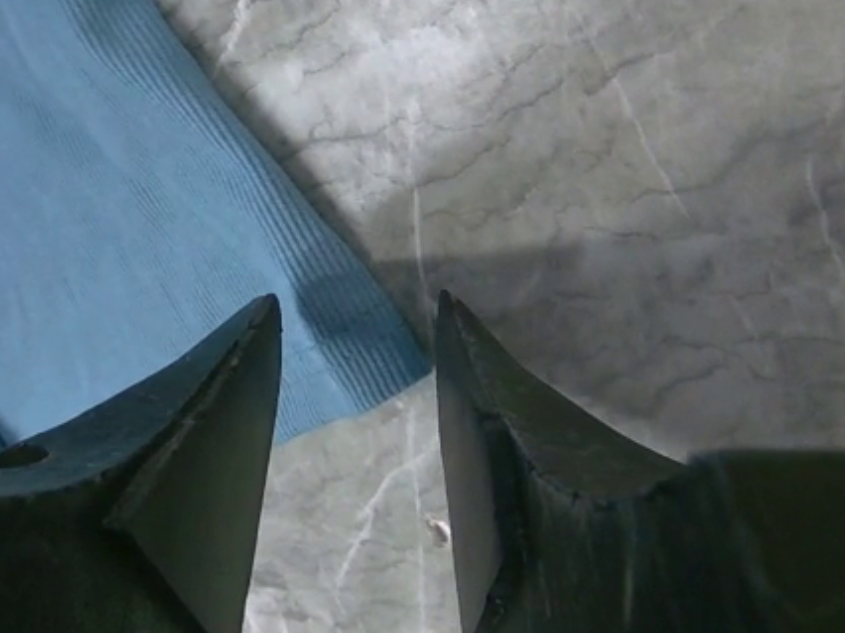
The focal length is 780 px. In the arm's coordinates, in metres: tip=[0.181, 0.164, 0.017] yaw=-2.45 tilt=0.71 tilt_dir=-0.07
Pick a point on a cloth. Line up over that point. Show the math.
Cloth: at (4, 201)
Going straight down, the gripper lands at: (381, 299)
Offset right in the image ≈ -0.120 m
Offset up in the image ≈ -0.003 m
Image right, in the arm's axes = (cos(yaw), sin(yaw)) = (cos(-2.45), sin(-2.45)) = (-0.770, -0.638)
Image up, in the arm's axes = (-sin(yaw), cos(yaw)) = (0.638, -0.770)
Move = offset right × image right + offset up × image up = -0.120 × (-0.770, -0.638) + (-0.003) × (0.638, -0.770) = (0.090, 0.079) m
Goal = tip + move = (0.181, 0.164) + (0.090, 0.079) = (0.271, 0.243) m
Length of the move = √(0.090² + 0.079²) = 0.120 m
Lined up before the move (within 0.02 m)? 0.120 ≥ 0.02, so no
